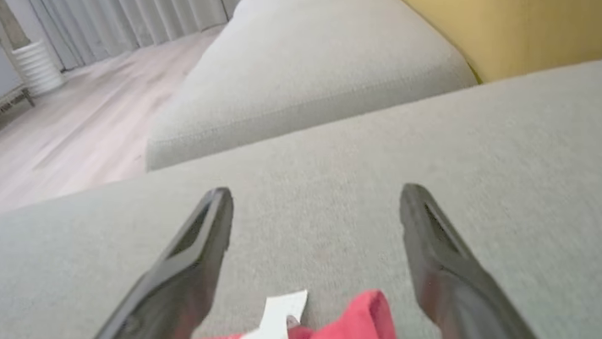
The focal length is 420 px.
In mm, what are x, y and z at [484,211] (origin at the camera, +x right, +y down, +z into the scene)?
(116, 27, 262)

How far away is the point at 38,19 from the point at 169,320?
440.0cm

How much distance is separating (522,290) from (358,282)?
0.281ft

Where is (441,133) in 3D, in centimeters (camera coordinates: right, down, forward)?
(12.3, -3.2, 36.3)

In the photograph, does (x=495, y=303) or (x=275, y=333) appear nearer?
(x=495, y=303)

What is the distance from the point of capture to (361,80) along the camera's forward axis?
0.638 metres

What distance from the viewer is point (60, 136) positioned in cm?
210.9

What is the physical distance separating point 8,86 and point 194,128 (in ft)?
8.929

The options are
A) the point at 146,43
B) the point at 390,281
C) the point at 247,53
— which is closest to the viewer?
the point at 390,281

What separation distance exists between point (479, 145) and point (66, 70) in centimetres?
433.9

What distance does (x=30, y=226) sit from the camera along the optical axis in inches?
17.26

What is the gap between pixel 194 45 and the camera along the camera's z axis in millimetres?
3165

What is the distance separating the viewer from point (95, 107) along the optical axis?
2.400 meters

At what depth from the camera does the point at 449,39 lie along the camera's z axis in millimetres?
743

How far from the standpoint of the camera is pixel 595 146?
289 mm

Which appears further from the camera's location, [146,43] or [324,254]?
[146,43]

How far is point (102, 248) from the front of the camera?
0.350 metres

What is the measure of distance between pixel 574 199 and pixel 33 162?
6.967 feet

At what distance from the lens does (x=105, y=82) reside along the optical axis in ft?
9.623

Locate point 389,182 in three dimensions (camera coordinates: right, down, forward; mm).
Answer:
(67, 10, 314)

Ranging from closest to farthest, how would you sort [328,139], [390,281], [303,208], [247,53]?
[390,281], [303,208], [328,139], [247,53]

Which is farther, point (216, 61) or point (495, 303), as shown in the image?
point (216, 61)

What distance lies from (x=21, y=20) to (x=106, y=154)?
249.6cm
